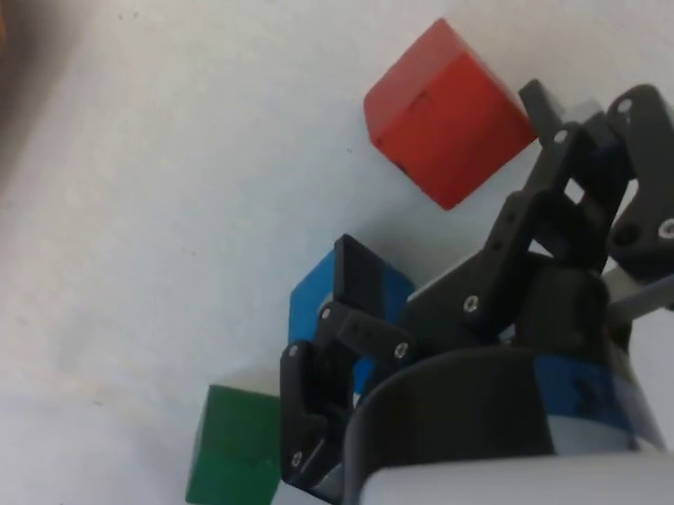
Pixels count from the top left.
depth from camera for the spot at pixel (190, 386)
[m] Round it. 0.39 meters
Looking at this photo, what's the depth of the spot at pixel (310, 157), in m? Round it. 0.31 meters
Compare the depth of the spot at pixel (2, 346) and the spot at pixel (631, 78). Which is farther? the spot at pixel (2, 346)
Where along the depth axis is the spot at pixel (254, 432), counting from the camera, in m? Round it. 0.37 meters
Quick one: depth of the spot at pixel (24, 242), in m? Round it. 0.33 meters
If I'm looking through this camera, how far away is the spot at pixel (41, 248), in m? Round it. 0.33 meters
